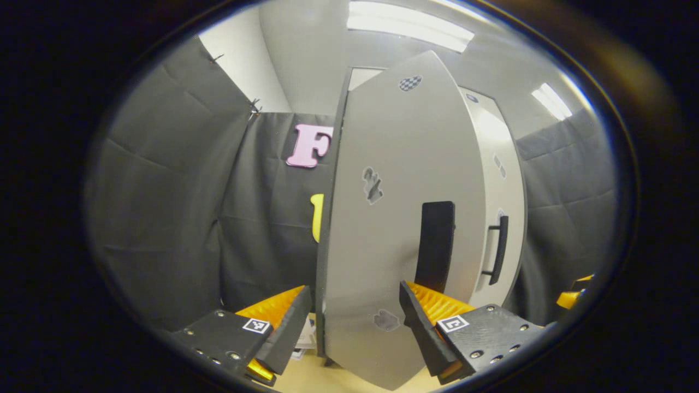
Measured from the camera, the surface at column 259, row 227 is 0.934 meters away.
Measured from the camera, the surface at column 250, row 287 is 0.857 meters away.
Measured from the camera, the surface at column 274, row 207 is 0.973 meters away.
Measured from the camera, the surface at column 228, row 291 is 0.810 meters away.
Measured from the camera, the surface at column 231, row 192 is 0.927 meters away.
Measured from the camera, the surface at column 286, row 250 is 0.940 meters away.
